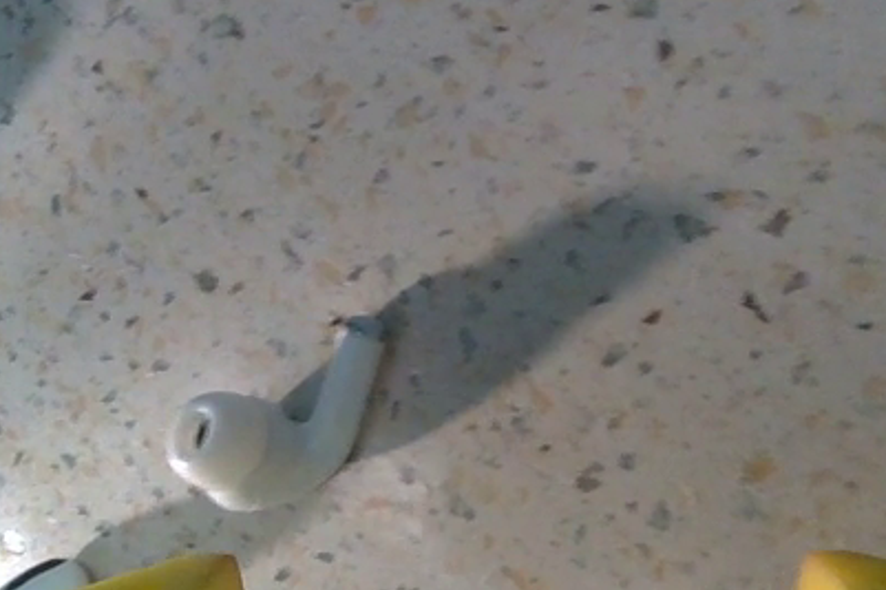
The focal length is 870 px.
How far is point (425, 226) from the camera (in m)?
0.115
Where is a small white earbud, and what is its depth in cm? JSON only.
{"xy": [239, 449], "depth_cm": 10.8}
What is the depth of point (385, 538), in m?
0.121
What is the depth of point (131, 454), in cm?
13.6
